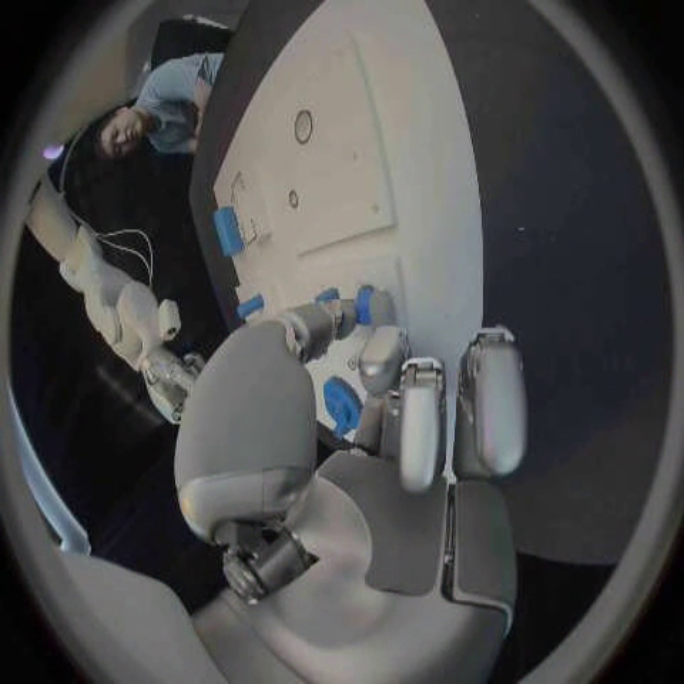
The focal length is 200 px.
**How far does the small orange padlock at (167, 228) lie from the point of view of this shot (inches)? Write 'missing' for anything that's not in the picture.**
missing

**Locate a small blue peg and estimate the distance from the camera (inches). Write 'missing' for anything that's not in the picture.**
(365, 302), 5.2 in

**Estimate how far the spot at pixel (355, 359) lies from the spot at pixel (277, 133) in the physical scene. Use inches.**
7.7 in.

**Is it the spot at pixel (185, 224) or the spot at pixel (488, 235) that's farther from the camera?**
The spot at pixel (185, 224).

